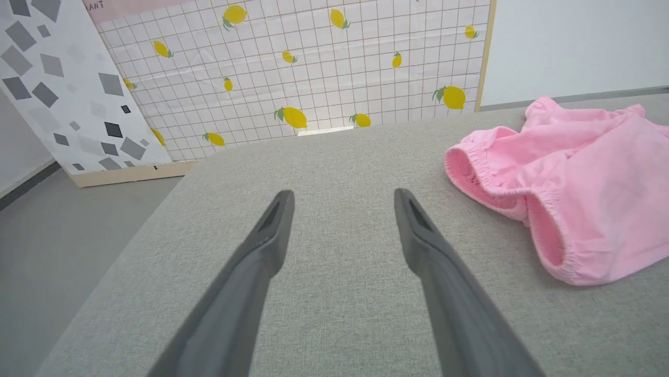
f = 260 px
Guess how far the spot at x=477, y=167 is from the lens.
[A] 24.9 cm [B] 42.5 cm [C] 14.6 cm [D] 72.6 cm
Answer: [A]
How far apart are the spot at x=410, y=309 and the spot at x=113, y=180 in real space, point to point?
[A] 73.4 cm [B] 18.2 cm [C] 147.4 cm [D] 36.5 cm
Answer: [C]
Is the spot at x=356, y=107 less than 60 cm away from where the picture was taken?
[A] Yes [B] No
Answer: [B]
